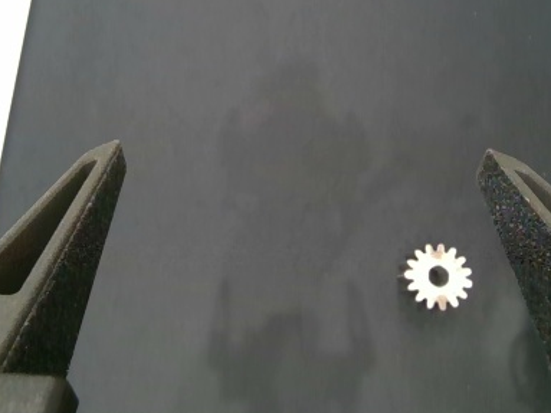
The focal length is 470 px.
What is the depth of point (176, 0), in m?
0.479
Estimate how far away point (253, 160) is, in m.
0.429
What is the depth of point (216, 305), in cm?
39.7
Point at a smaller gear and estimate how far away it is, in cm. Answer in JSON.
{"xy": [438, 274], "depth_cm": 39.2}
